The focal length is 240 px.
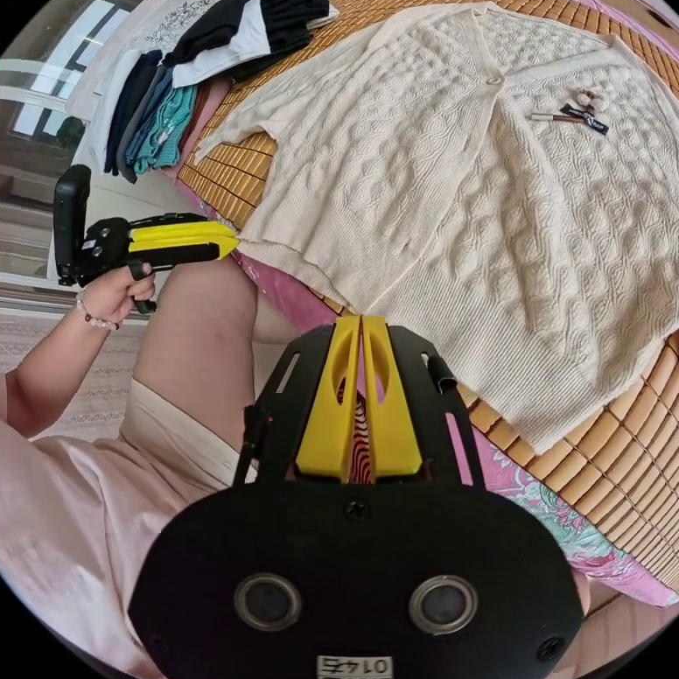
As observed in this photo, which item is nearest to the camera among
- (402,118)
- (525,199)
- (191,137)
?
(525,199)

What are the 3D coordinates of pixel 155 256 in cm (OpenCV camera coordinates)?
(-21.2, -8.8, 22.6)

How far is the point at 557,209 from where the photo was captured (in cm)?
11.7

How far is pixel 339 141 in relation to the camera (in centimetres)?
21.2

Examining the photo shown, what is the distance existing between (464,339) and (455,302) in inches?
1.08

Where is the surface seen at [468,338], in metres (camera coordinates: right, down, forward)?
(0.091, 0.000, 0.159)

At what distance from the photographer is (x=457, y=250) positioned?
0.159 metres

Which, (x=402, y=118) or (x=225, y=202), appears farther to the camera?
(x=225, y=202)

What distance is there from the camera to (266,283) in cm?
30.4

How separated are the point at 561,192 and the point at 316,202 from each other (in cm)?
22.5

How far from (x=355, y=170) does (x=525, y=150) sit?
0.519ft

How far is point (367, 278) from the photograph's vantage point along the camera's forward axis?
19.9cm

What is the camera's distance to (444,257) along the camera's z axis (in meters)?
0.166

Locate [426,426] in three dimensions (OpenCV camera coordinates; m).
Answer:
(0.025, 0.026, 0.068)

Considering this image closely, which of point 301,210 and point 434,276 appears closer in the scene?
point 434,276

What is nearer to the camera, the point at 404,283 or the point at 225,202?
the point at 404,283

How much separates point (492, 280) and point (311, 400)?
149mm

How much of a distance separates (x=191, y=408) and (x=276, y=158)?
1.091ft

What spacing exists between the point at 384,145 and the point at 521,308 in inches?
7.54

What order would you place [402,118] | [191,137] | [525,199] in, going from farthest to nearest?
[191,137], [402,118], [525,199]

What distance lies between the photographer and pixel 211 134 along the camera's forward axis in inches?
15.96

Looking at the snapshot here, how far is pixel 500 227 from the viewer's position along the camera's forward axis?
0.143 metres

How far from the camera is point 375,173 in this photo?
19.1 cm
